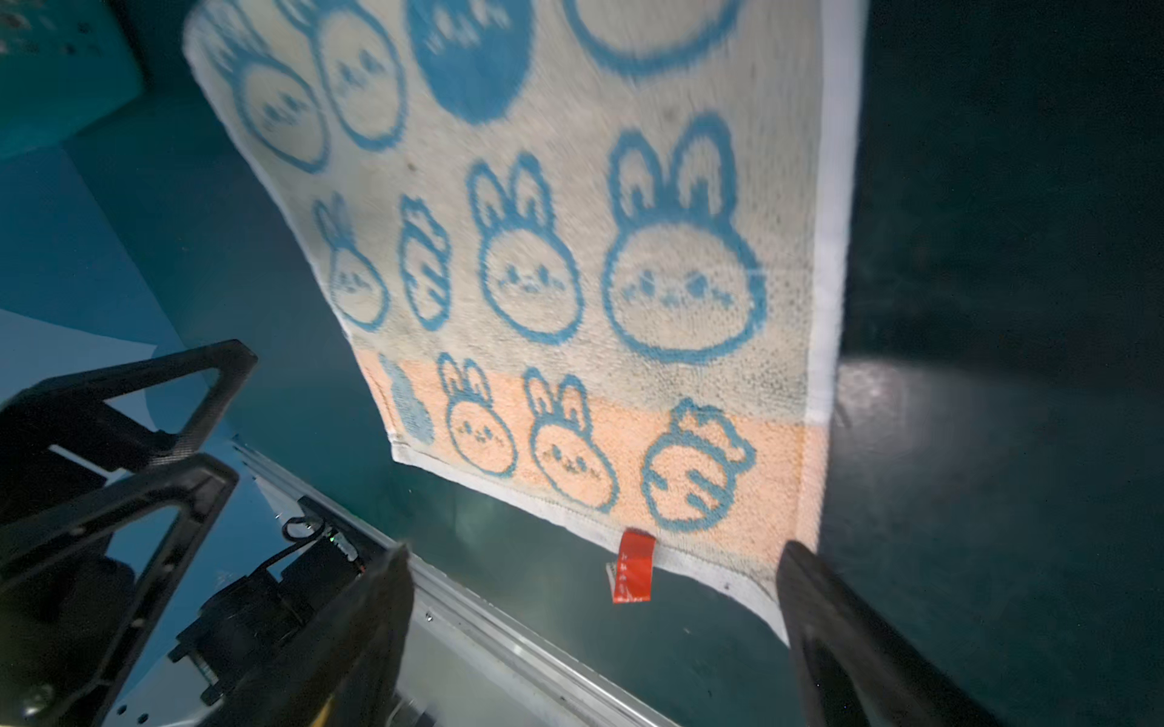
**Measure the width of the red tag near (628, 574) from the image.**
0.020 metres

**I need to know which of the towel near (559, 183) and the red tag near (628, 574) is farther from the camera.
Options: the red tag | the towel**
the red tag

